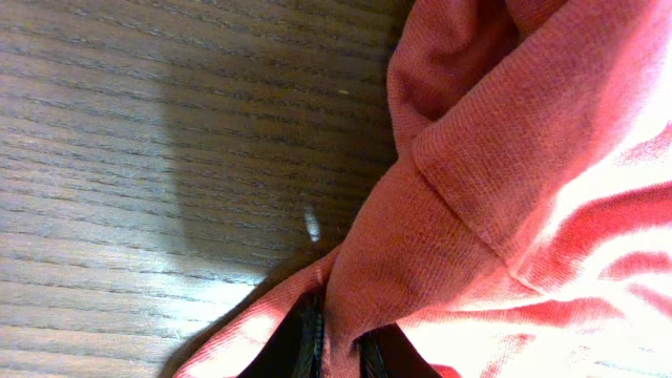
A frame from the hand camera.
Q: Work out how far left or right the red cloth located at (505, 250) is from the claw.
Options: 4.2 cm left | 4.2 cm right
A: 4.2 cm right
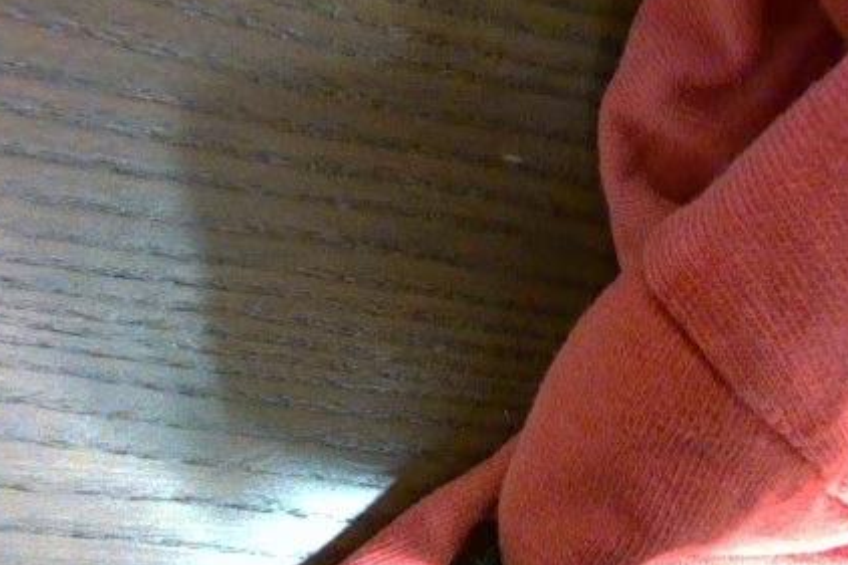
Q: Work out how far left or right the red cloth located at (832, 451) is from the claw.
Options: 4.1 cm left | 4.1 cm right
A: 4.1 cm right
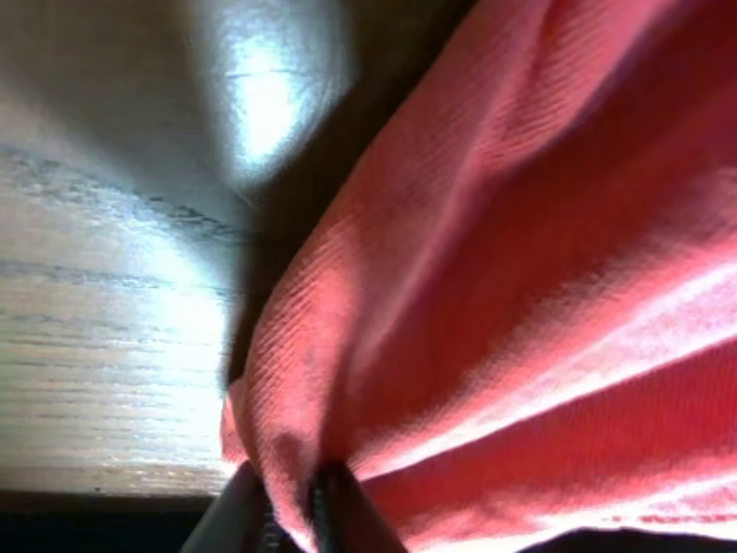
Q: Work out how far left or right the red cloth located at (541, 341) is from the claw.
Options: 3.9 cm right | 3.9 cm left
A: 3.9 cm right
